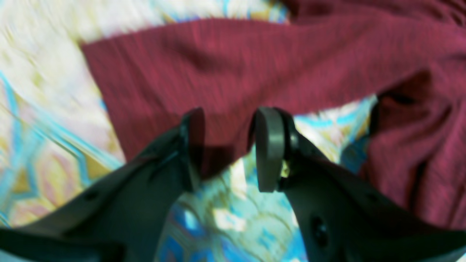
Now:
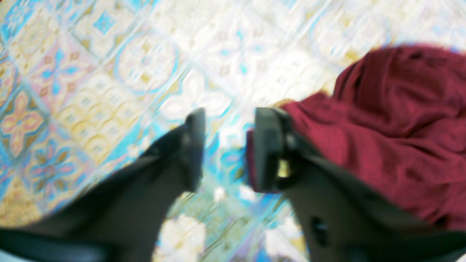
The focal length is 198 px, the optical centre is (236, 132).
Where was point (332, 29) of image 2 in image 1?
out of view
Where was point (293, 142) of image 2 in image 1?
on the gripper
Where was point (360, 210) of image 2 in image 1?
on the gripper
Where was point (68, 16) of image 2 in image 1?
out of view
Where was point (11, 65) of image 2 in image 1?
out of view
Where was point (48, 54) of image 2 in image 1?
out of view
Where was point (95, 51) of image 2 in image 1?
out of view
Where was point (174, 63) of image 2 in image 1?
out of view
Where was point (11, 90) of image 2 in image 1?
out of view
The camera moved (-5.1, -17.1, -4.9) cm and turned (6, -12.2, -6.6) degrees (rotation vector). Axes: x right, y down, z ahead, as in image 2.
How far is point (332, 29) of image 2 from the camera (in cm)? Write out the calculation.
Same point in image 1: out of view, so can't triangulate
Estimated depth: about 22.8 cm
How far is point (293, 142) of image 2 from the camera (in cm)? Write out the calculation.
Same point in image 1: it moves with the camera, so can't triangulate
Estimated depth: about 8.4 cm
